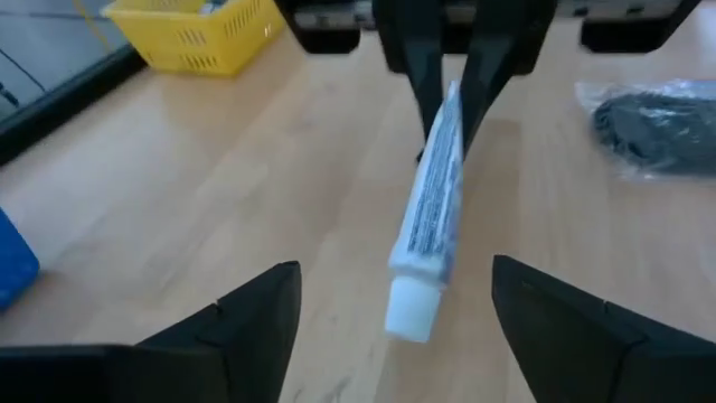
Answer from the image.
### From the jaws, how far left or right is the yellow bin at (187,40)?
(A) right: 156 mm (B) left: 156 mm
B

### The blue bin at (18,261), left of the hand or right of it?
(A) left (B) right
A

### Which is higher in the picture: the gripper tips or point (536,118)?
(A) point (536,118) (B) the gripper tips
A

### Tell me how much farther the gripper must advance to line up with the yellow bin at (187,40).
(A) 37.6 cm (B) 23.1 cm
B

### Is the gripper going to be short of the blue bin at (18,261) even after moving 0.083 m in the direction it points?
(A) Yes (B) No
B

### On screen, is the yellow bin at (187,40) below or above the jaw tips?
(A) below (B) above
B

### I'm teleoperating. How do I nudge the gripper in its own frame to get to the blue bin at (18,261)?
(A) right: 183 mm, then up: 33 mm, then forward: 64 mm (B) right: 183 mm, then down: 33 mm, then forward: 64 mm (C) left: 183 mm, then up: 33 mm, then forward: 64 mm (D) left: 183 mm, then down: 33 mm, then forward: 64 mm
D

